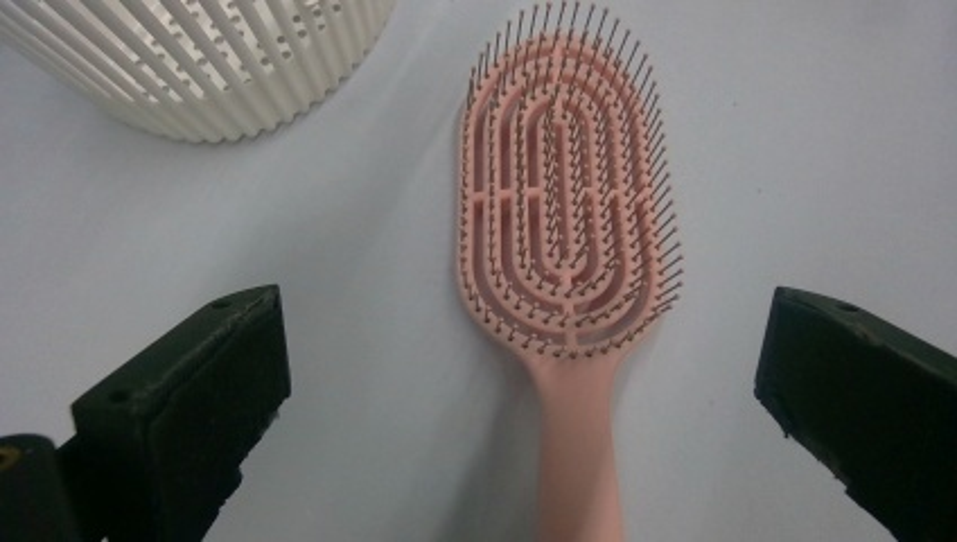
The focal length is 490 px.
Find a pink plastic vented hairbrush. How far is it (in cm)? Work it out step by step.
Location: (569, 258)
Edges: (459, 272), (680, 272)
Apparent size = 680 - 459 = 221 px
Physical size: about 7.9 cm
Depth = focal length * physical size / apparent size = 490 * 7.9 / 221 = 17.5 cm
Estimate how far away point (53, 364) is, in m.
0.172
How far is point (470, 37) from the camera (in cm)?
21.0
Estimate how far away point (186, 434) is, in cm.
6.2
